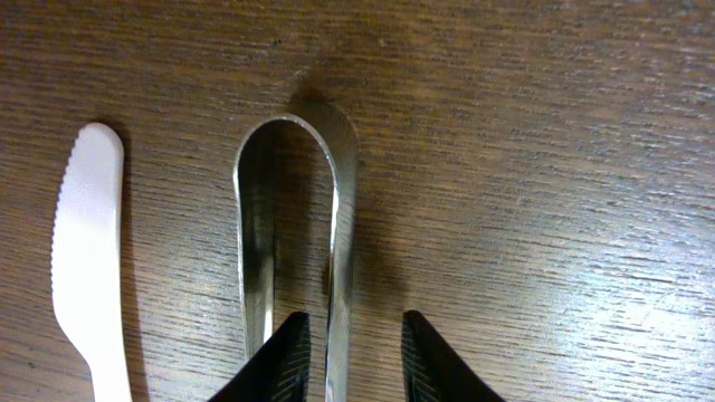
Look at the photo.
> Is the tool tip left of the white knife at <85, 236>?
Nope.
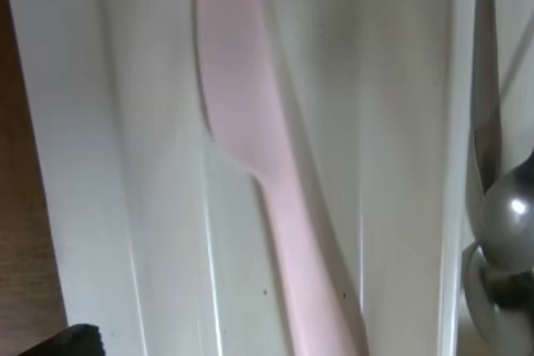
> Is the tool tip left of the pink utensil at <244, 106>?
Nope.
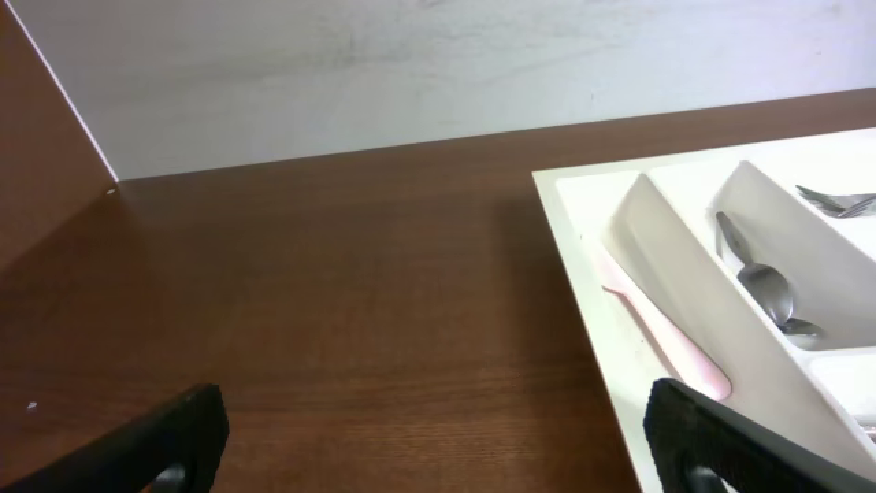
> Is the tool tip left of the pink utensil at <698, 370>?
Yep.
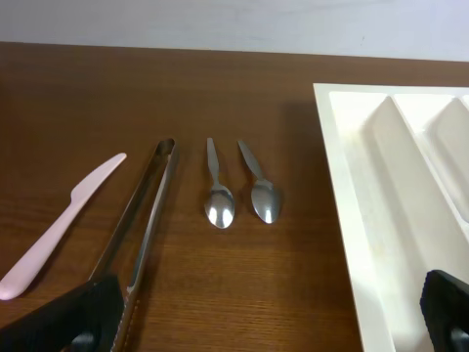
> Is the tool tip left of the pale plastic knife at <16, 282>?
Nope.
